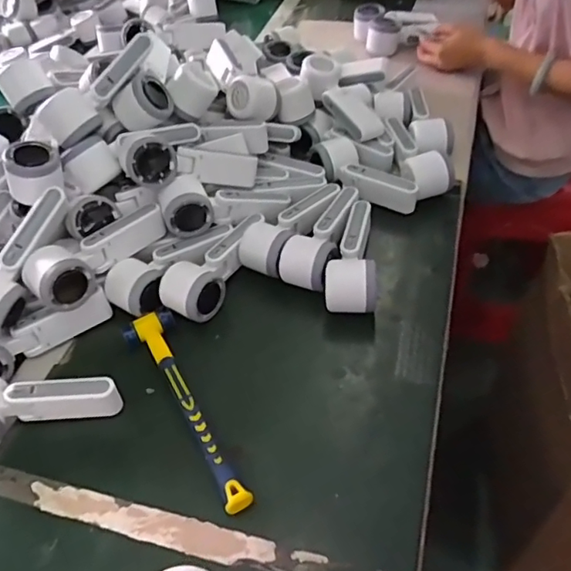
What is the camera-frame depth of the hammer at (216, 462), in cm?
53.5
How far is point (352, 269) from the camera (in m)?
0.609
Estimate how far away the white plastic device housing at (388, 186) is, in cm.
71.8
